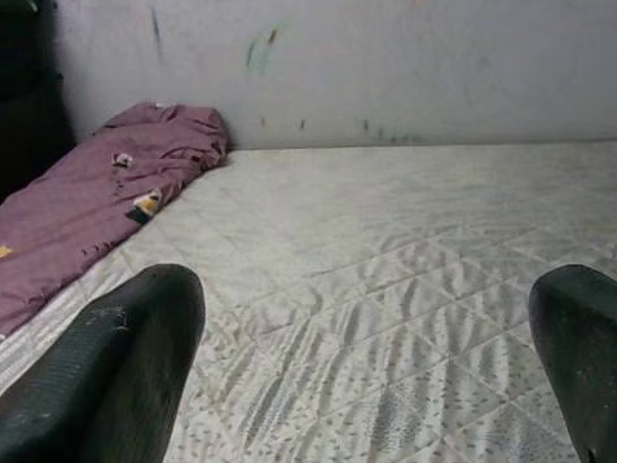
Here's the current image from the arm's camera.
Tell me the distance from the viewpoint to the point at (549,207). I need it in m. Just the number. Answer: 0.952
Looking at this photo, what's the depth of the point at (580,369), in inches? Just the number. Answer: 3.1
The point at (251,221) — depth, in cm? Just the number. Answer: 108.3
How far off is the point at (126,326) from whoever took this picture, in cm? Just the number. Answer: 7.3
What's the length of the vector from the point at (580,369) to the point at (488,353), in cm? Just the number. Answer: 59.7
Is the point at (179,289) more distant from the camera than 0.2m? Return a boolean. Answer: False
